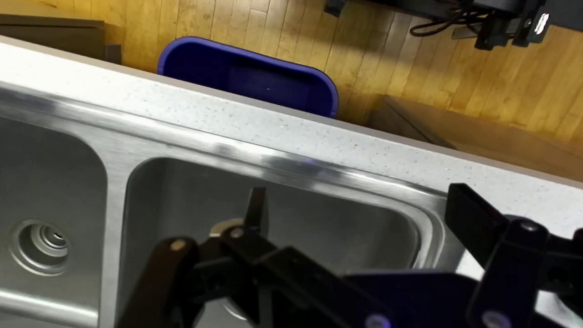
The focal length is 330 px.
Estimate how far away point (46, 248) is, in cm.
61.0
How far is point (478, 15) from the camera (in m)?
0.423
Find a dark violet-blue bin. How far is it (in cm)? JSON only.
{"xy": [215, 65], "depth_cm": 88.5}
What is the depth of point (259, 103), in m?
0.358
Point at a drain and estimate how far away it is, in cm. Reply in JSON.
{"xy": [39, 246], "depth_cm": 60.9}
